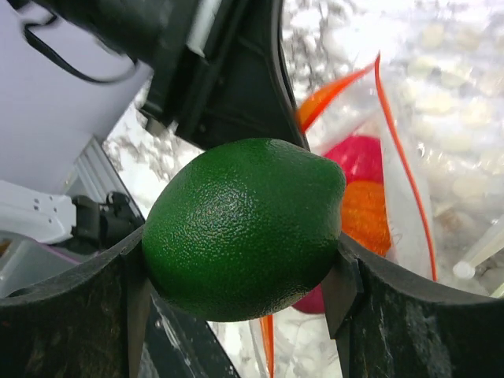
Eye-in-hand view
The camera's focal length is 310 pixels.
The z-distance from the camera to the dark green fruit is 93mm.
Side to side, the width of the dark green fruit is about 66mm.
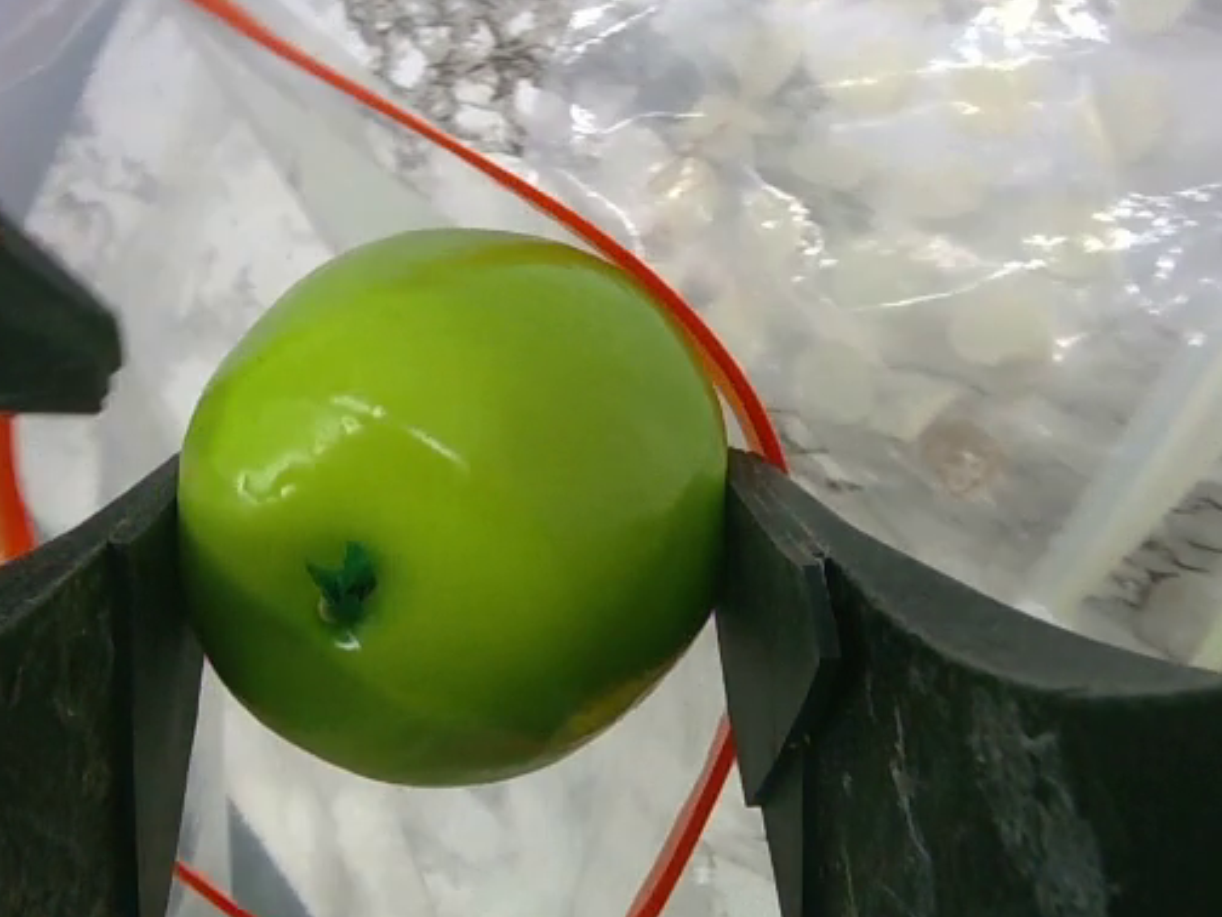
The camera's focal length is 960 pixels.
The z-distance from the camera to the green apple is 105mm.
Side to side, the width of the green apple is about 68mm.
